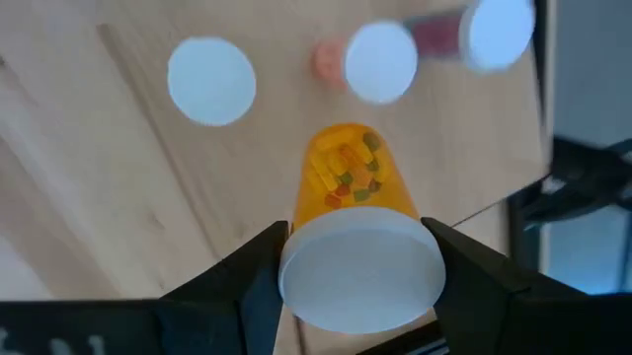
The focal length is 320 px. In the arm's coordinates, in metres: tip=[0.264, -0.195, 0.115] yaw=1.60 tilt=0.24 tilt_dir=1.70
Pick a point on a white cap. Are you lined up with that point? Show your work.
White cap: at (362, 272)
Where the gripper would land: (349, 233)
Gap right in the image ≈ -0.005 m (measured in the arm's xy plane; from this camera angle, the point appears right of the landing spot)
Gap up in the image ≈ 0.003 m
Image right, in the arm's axes = (cos(yaw), sin(yaw)) = (cos(1.60), sin(1.60)) = (-0.029, 1.000)
Image up, in the arm's axes = (-sin(yaw), cos(yaw)) = (-1.000, -0.029)
Move = gap right × image right + gap up × image up = -0.005 × (-0.029, 1.000) + 0.003 × (-1.000, -0.029) = (-0.003, -0.005) m
Target = tip + move = (0.264, -0.195) + (-0.003, -0.005) = (0.261, -0.200) m
Length of the move = √((-0.003)² + (-0.005)²) = 0.006 m
Lined up (within 0.02 m)? 0.006 < 0.02, so yes
